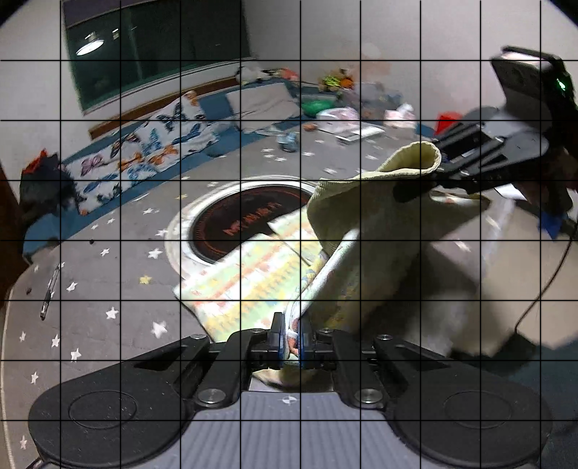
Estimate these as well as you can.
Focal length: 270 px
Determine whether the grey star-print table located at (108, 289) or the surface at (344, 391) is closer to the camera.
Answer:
Closer: the surface at (344, 391)
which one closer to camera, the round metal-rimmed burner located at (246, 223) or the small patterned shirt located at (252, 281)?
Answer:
Going with the small patterned shirt.
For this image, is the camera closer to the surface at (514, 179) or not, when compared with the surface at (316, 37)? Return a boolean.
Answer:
true
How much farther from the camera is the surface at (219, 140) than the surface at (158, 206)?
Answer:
Roughly 142.0 cm.
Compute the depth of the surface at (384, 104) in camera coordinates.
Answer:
Roughly 174.4 cm from the viewpoint.
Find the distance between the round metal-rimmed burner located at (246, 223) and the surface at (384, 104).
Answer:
roughly 187.0 cm
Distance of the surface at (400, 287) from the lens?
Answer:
Close to 30.6 cm.
